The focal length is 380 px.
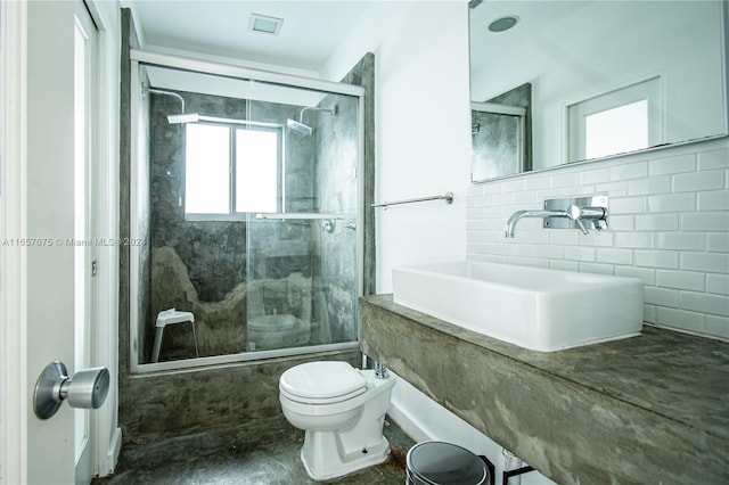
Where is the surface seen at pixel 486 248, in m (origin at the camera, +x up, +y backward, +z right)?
(-0.03, -1.61, 0.52)

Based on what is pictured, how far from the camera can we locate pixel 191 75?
108 inches

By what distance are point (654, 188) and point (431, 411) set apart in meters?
1.46

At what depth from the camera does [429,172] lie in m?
2.00

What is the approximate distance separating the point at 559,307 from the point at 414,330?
0.43m

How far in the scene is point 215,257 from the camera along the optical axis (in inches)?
127

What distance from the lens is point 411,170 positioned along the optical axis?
2.18 metres

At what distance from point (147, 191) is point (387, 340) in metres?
2.33

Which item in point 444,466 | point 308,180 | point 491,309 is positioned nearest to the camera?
point 491,309

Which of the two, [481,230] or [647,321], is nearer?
[647,321]

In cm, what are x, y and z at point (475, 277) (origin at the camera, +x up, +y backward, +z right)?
(-14, -154, 45)

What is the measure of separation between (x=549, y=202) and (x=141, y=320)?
232 cm

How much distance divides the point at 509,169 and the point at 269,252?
1.70m

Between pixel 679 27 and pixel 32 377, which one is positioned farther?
pixel 679 27

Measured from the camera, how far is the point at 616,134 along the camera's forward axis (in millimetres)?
1129

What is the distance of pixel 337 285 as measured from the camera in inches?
108

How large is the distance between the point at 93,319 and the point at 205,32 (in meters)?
2.25

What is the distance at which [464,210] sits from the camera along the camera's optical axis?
1.74 m

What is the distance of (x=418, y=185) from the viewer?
2.11 meters

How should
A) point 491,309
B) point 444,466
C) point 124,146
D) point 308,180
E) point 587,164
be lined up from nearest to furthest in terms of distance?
point 491,309
point 587,164
point 444,466
point 124,146
point 308,180

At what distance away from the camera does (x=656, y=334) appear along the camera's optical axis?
98cm

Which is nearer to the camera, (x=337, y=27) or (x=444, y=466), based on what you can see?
(x=444, y=466)

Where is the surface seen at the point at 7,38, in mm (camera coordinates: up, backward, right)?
(219, -408, -382)
